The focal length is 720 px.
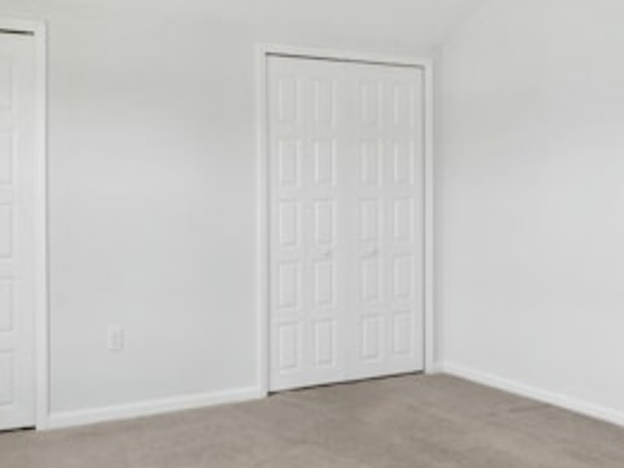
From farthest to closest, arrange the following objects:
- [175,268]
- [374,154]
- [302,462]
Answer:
[374,154] → [175,268] → [302,462]

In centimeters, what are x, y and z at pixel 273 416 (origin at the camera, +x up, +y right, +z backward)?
(-100, -24, -408)

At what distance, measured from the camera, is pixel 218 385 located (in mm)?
4285

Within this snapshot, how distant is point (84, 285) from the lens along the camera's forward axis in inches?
148

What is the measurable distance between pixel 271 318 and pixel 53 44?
2.08 metres

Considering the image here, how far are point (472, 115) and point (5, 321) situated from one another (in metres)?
3.22

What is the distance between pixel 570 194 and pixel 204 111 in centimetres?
215

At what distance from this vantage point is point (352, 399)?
4.49 metres

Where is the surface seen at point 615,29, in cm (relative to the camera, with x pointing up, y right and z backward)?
(111, 158, -416)

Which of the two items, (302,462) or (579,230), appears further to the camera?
(579,230)

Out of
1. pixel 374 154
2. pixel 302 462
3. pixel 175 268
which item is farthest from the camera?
pixel 374 154

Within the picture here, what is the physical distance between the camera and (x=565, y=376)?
453 centimetres

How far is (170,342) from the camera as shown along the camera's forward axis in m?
4.08

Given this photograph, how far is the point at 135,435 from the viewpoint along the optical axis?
3.65 m

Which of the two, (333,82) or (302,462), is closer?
(302,462)

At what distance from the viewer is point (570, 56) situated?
438 cm

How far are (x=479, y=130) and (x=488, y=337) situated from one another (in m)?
1.35

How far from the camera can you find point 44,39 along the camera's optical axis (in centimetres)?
357

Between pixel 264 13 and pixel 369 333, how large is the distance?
219 cm

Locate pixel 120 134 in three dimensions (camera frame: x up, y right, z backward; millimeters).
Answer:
(550, -1063, -3837)

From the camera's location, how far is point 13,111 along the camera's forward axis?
11.6 ft

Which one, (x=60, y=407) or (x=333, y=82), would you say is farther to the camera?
(x=333, y=82)

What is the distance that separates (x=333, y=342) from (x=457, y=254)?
107 centimetres
